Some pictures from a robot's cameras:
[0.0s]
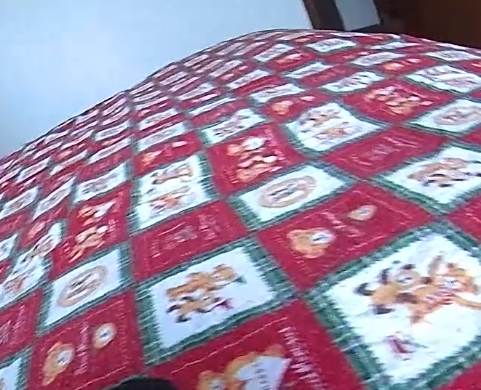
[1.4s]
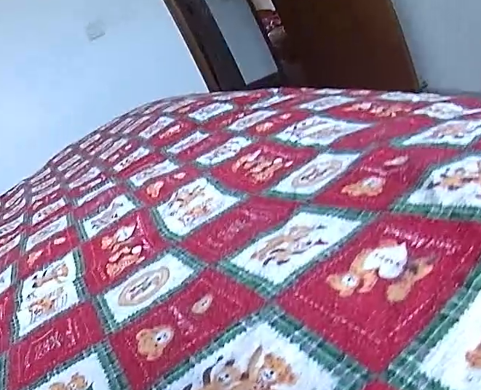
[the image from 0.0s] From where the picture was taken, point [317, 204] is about 13.2 inches away.
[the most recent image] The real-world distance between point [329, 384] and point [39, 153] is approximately 90.9 inches.
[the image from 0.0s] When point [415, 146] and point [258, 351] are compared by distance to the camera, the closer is point [258, 351].
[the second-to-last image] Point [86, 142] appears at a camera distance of 36.3 inches.
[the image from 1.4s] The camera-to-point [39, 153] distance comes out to 86.3 inches.
